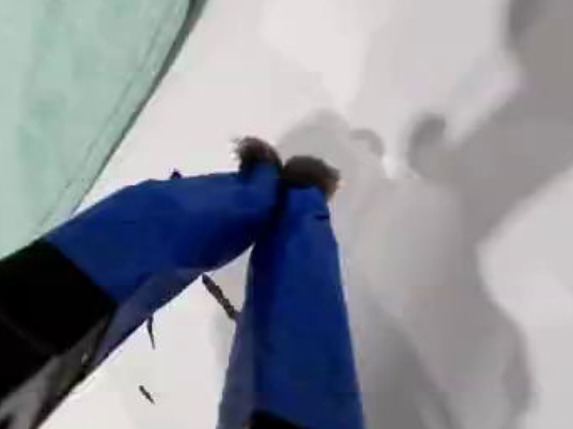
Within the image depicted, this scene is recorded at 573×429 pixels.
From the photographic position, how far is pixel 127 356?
0.226 metres

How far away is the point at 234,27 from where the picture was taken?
0.661ft

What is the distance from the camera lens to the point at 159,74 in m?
0.215

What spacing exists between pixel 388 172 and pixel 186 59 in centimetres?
6.3

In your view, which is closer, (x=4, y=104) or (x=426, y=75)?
(x=426, y=75)

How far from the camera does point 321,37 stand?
0.190m

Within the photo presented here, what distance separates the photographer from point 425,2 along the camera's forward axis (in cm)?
17.6

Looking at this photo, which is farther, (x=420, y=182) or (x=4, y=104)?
(x=4, y=104)

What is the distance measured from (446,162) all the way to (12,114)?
0.449 feet

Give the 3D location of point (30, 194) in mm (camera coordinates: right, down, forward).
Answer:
(-76, -6, 243)

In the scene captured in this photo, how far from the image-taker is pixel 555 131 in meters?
0.164

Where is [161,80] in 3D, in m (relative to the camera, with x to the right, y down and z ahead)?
(-0.033, -0.035, 0.215)

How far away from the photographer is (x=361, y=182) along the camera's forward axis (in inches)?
7.33

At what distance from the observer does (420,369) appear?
181mm

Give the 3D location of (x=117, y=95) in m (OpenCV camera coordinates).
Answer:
(-0.046, -0.032, 0.222)

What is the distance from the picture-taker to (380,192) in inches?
7.24

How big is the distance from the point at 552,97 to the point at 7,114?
0.159 meters

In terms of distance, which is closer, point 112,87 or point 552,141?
point 552,141

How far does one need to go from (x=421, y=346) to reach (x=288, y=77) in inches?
2.74

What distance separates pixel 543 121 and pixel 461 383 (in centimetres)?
5.7

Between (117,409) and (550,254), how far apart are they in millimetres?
128
